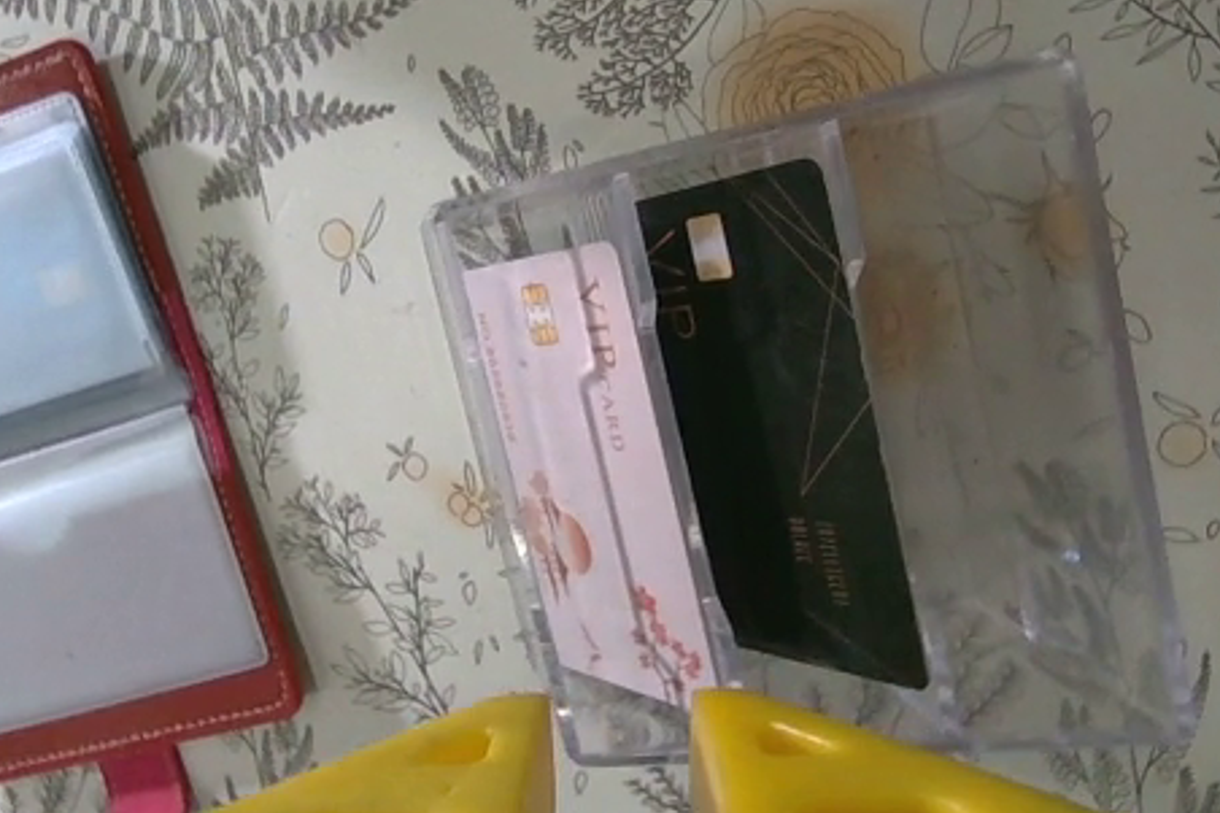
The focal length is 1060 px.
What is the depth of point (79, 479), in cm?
23.8
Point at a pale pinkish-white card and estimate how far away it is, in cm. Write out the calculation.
Location: (592, 495)
Edges: (537, 257), (639, 691)
Apparent size = √((639 - 537)² + (691 - 257)²) = 446 px
Physical size ≈ 8.4 cm
Distance = focal length × physical size / apparent size = 1060 × 8.4 / 446 = 20.0 cm
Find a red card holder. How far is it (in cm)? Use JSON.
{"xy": [263, 692], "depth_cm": 23.9}
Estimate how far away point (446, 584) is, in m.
0.236
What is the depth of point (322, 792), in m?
0.072
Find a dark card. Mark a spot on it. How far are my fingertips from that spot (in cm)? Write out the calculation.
Where the fingertips would meet: pixel (623, 741), depth ≈ 9.3 cm
Dark card: pixel (754, 314), depth ≈ 17.2 cm
Ahead = object depth - fingertip depth = 17.2 - 9.3 = 7.9 cm
Right of the fingertips ≈ 2.2 cm
Down from the fingertips ≈ -4.0 cm
Straight-line distance = √(ahead² + right² + down²) = √(7.9² + 2.2² + (-4.0)²) = 9.1 cm
